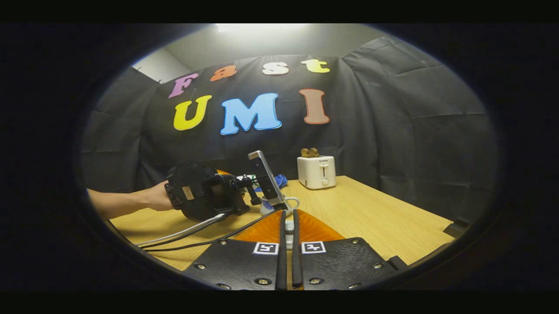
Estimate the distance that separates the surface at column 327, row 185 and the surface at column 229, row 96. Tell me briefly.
Around 0.833 m.
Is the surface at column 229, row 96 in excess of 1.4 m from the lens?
no
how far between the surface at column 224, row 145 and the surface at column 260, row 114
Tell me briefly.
0.304 m or so.
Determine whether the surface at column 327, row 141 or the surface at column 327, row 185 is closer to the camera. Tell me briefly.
I'd say the surface at column 327, row 185.
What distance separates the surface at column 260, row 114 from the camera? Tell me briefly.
0.718 m or so.
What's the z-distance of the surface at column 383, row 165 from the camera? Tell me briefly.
About 0.580 m.
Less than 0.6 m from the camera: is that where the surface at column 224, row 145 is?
no
